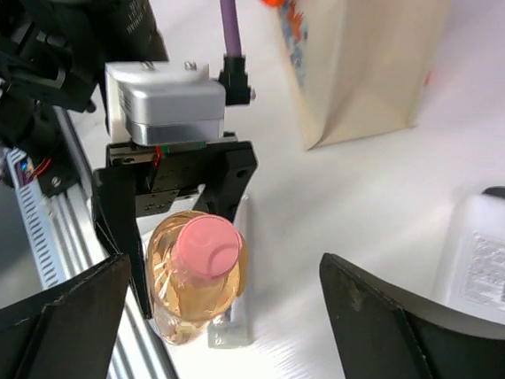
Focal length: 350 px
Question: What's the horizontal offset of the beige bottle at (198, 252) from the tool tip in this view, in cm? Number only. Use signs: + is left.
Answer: +1.3

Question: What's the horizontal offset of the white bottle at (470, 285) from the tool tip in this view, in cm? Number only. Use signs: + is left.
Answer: -25.0

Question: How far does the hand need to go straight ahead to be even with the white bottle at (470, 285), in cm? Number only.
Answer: 8.9

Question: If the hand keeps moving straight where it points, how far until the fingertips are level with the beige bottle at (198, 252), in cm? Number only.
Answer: 1.5

